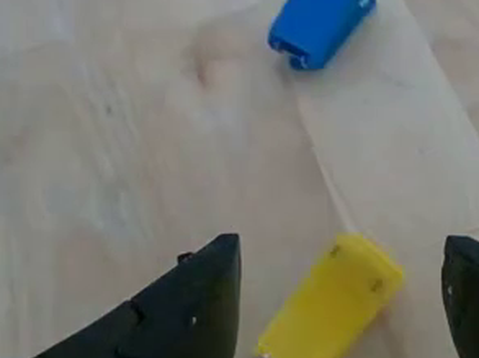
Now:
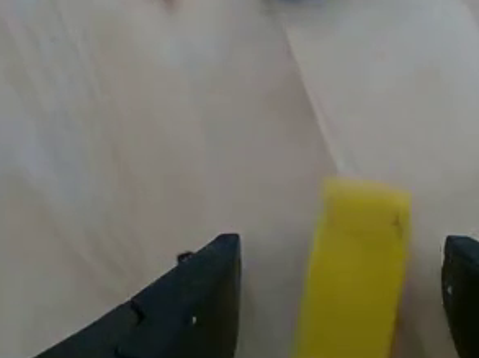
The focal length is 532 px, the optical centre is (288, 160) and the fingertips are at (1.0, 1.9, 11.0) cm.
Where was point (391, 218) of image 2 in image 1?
[374, 283]
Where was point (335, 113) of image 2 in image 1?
[341, 177]
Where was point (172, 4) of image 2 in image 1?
[206, 80]
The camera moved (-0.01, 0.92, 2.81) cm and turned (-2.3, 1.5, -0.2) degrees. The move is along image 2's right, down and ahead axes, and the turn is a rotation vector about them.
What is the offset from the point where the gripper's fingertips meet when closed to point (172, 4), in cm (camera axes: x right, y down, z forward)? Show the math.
In image 1: (206, 80)
Lens distortion: small
Corrected for the turn = (206, 80) rotated by (2.3, -1.5, 0.2) degrees = (191, 57)
Shift in y = 57 − 4 = 53 px
Pixels from centre = 57 − 160 = -103 px
Depth = (focal length × move down − pixels from centre × move ahead) / shift = (532 × 0.92 − (-103) × 2.81) / 53 = (489.44 − (-289.43)) / 53 = 778.87 / 53 = 14.7 cm
Right of the camera = (x − centre x) × depth / focal length = (172 − 288) × 14.7 / 532 = -3.2 cm
Down from the camera = (y − centre y) × depth / focal length = (4 − 160) × 14.7 / 532 = -4.3 cm
From the fingertips = (right, down, depth) − fingertips = (-3.2, -4.3, 14.7) − (1.0, 1.9, 11.0) = (-4.2, -6.2, 3.7) cm
Between the fingers? no
